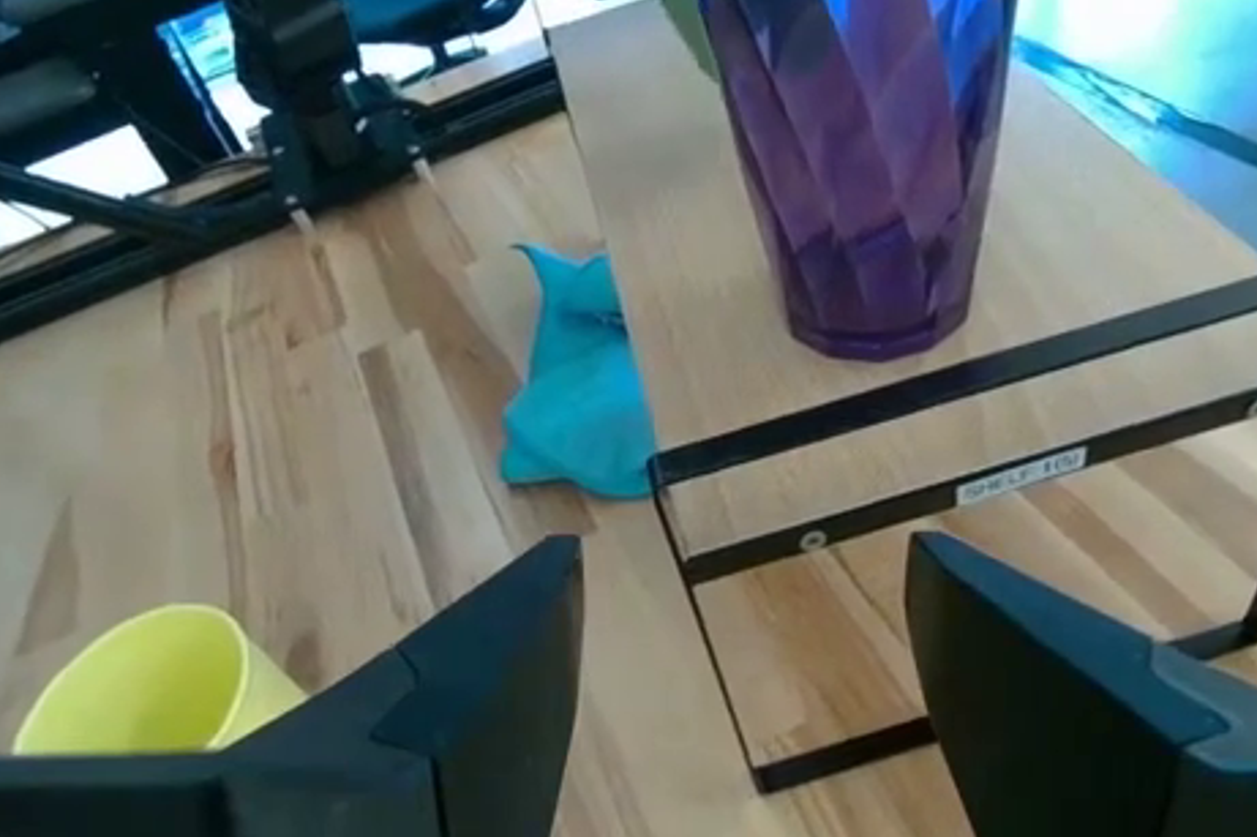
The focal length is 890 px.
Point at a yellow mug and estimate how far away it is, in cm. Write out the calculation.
Location: (173, 685)
Edge pixels: (50, 683), (284, 674)
Size in pixels = √((284 - 50)² + (683 - 674)²) = 234 px
True size ≈ 8.5 cm
Depth = focal length × true size / size in pixels = 890 × 8.5 / 234 = 32.3 cm
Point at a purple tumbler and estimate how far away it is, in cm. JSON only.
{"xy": [857, 12], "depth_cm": 19.6}
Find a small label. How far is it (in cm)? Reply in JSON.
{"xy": [1051, 467], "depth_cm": 24.3}
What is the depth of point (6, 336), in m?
0.712
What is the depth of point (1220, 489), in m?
0.389
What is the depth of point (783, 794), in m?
0.337
